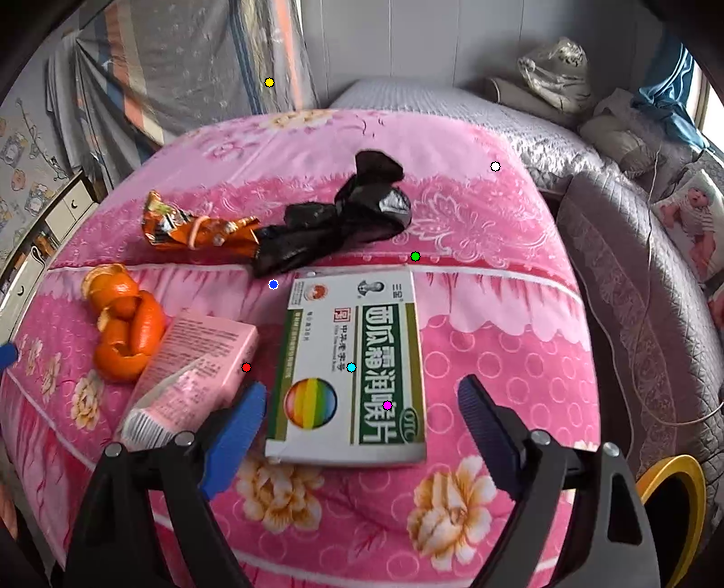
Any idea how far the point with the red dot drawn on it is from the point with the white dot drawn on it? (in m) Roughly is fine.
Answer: About 0.31 metres, straight-line.
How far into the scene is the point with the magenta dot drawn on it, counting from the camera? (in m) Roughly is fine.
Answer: The point with the magenta dot drawn on it sits about 0.10 metres away.
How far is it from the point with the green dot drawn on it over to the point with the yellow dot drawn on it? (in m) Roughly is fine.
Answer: Close to 1.32 metres.
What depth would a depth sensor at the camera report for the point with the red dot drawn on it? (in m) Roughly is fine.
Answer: About 0.13 metres.
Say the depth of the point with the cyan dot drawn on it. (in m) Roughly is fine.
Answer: It's roughly 0.11 metres from the lens.
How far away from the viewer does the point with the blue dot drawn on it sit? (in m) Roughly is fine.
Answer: Its depth is about 0.18 metres.
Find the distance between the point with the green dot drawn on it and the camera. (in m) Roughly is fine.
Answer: Maybe 0.18 metres.
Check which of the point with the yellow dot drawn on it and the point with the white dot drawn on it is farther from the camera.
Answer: I think the point with the yellow dot drawn on it.
